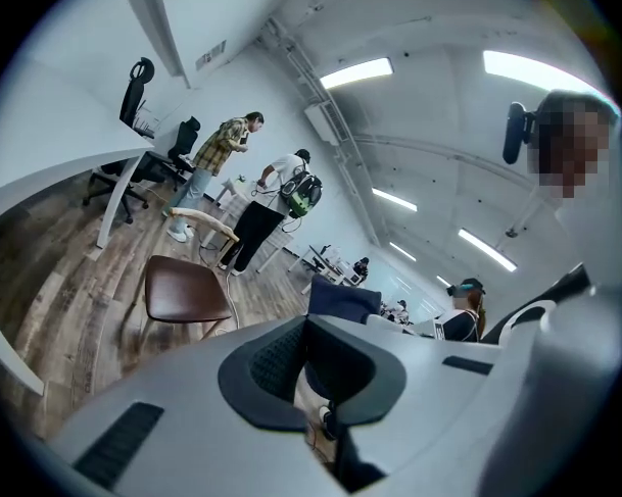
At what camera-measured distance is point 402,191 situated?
3703 mm

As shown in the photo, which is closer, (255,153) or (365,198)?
(255,153)

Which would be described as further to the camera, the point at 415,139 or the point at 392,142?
the point at 392,142

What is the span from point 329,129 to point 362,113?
0.751 metres

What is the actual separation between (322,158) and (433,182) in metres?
2.670

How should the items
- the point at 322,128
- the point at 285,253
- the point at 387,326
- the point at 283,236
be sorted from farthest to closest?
the point at 285,253 > the point at 322,128 > the point at 283,236 > the point at 387,326

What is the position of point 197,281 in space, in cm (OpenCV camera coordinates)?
(-55.4, 16.5, 64.3)

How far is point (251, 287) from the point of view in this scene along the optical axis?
68.89 inches

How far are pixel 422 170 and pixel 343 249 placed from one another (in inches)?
137.73

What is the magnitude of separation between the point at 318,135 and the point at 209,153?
2.952m

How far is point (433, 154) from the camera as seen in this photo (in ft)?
6.562

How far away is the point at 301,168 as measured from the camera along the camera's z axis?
4.696 ft

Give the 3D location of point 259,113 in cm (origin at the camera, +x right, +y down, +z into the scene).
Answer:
(-55.7, -149.8, 131.2)

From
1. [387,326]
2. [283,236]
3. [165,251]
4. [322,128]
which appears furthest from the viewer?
[322,128]

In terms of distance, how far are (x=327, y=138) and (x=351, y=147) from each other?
0.609 metres

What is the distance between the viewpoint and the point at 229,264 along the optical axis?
5.186ft

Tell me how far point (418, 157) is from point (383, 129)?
0.899 meters

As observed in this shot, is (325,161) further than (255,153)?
Yes

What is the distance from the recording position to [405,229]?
16.779 feet

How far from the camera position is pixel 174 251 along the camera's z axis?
1.105 meters

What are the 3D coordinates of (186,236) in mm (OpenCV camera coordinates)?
(-1380, -128, 1415)

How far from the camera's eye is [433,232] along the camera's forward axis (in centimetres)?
395.9

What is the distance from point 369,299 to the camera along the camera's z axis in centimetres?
19.7
